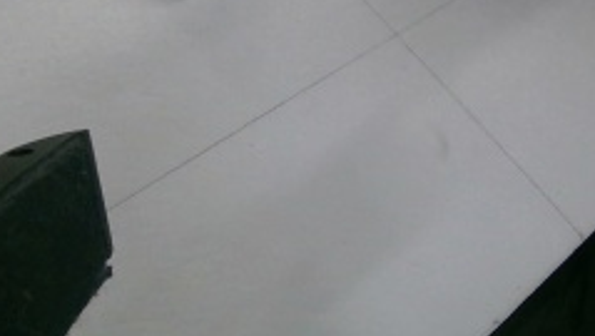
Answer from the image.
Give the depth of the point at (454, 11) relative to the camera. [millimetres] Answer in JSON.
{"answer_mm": 229}
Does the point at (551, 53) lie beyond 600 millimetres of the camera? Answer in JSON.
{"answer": false}
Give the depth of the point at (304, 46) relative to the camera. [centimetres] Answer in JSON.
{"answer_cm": 21.1}
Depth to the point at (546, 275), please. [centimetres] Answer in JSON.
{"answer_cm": 18.3}
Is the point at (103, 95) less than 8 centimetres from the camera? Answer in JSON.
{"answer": false}
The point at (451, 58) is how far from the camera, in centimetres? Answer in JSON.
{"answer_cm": 21.8}
